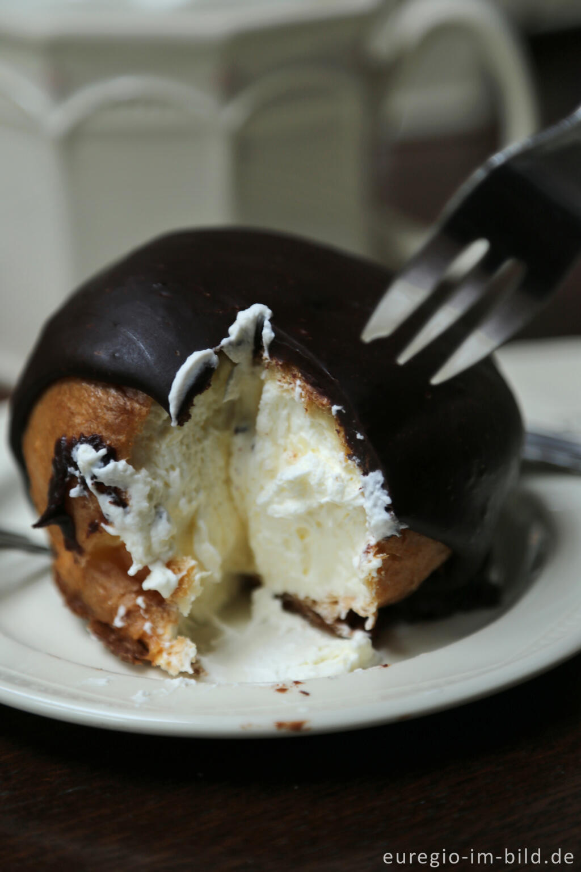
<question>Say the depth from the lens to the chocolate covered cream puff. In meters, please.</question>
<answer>0.266 m</answer>
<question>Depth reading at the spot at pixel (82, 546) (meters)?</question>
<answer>0.259 m</answer>
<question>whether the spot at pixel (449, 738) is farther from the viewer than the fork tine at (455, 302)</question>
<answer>no</answer>
